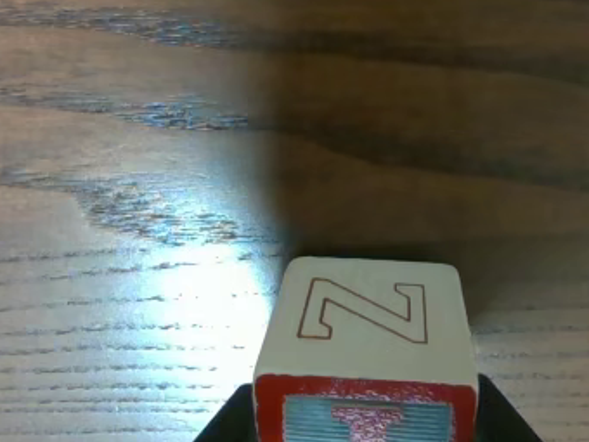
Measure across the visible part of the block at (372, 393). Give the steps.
True size ≈ 2.9 cm
Edges: (255, 387), (476, 399)
Size in pixels = sqrt((476 - 255)^2 + (399 - 387)^2) = 221 px
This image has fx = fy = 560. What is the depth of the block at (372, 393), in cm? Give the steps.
Distance from the camera = focal length * true size / size in pixels = 560 * 2.9 / 221 = 7.3 cm
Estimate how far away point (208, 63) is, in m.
0.090
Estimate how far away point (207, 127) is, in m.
0.094
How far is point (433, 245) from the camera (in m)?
0.101
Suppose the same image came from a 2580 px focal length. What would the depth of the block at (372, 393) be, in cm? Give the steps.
Distance from the camera = focal length * true size / size in pixels = 2580 * 2.9 / 221 = 33.9 cm
